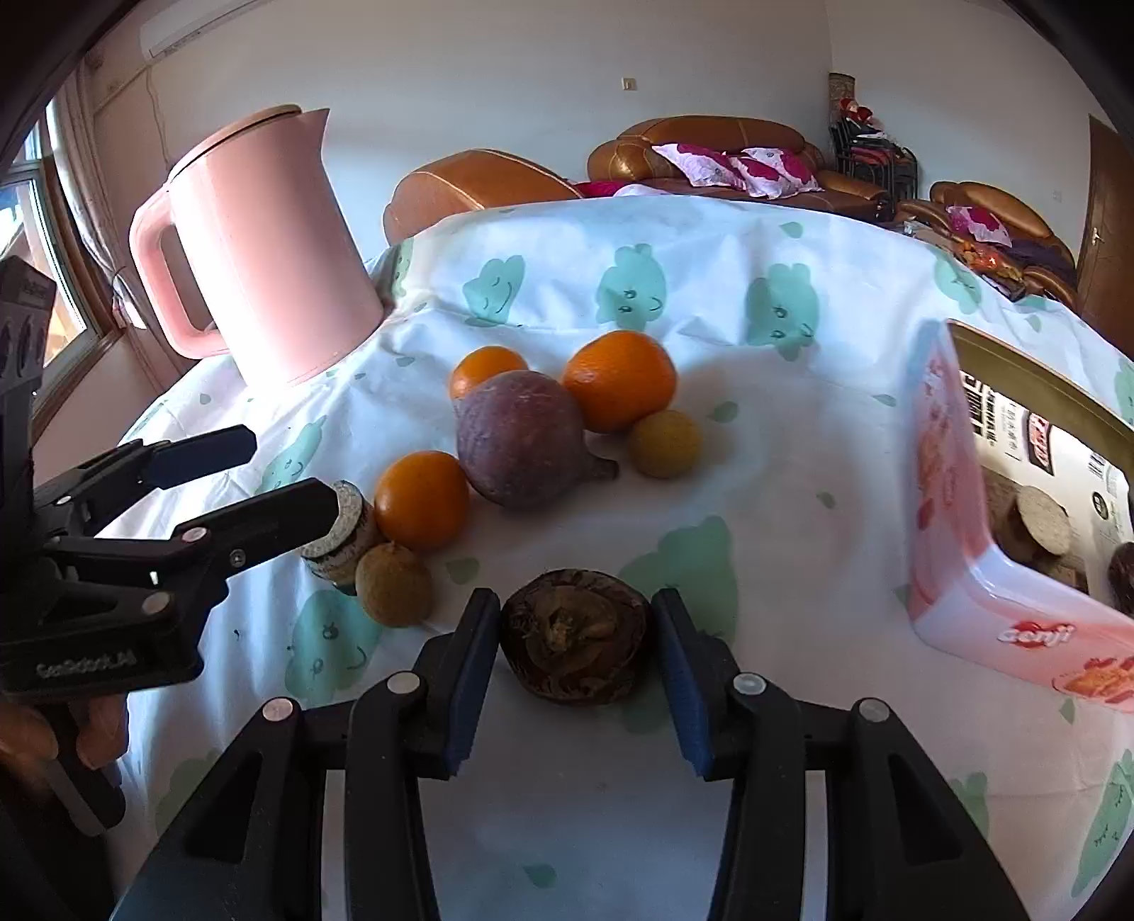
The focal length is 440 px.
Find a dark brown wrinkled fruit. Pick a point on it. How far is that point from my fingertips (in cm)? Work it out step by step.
Where the fingertips would meet: pixel (575, 608), depth: about 12.9 cm
Dark brown wrinkled fruit: pixel (575, 635), depth: about 10.0 cm
Forward = object depth - fingertip depth = 10.0 - 12.9 = -2.9 cm
Right of the fingertips: about 0.0 cm
Down from the fingertips: about -0.1 cm
Distance = sqrt(forward^2 + right^2 + down^2) = sqrt((-2.9)^2 + 0.0^2 + (-0.1)^2) = 2.9 cm
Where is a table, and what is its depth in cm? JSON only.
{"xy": [816, 496], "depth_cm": 14.3}
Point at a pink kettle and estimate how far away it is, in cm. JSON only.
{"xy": [270, 249], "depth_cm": 21.4}
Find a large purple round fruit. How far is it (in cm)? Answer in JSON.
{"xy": [521, 440], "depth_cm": 13.3}
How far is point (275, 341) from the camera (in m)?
0.256
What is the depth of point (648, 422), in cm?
15.7
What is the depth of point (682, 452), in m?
0.153
